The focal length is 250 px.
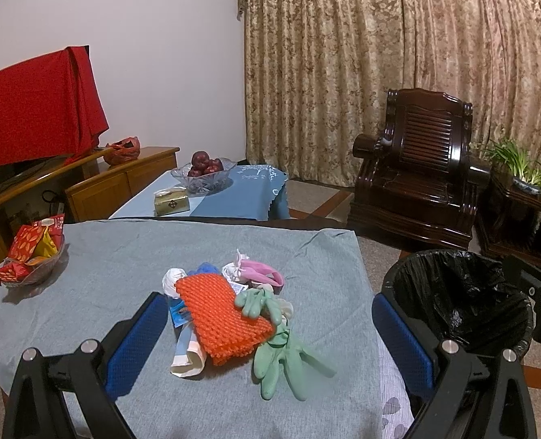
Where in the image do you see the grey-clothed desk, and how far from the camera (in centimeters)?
(65,296), 41.8 centimeters

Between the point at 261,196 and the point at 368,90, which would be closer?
the point at 261,196

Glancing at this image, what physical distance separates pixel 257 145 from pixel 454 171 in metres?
2.026

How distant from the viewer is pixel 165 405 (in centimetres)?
24.2

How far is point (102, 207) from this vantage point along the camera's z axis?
120.2cm

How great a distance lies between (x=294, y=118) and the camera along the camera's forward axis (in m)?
2.338

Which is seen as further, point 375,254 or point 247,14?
point 247,14

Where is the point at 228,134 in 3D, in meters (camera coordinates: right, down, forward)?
(-0.448, -0.904, 2.519)

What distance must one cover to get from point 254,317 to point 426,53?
2163mm

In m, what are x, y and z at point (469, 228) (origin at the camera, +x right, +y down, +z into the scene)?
(1.105, 0.042, 1.059)

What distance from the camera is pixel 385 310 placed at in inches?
3.86

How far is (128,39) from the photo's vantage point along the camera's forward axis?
1.297 metres

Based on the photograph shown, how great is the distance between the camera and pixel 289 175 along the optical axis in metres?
2.618

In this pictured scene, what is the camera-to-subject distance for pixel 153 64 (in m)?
1.570

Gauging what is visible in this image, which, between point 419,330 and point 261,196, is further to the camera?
point 261,196

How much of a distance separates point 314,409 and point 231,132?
8.635ft

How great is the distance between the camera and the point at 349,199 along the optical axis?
6.791 feet

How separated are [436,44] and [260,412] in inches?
91.91

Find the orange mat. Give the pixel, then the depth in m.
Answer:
(224, 321), 0.301 m
